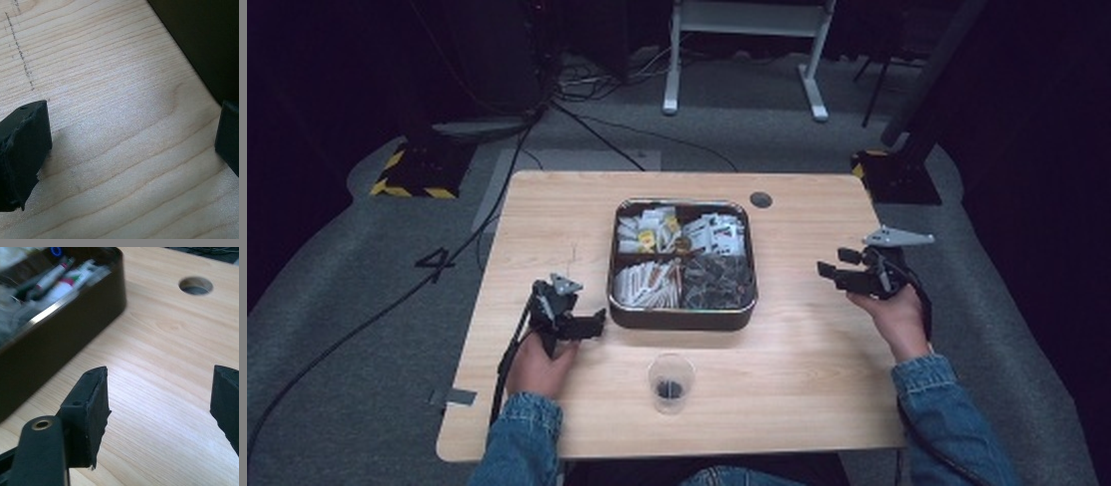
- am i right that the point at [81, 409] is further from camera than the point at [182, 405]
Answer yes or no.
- no
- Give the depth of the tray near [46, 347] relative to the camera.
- 8.0 inches
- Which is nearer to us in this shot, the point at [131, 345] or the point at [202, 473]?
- the point at [202, 473]
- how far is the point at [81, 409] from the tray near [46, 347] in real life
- 5.8 inches
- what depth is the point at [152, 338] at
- 9.9 inches
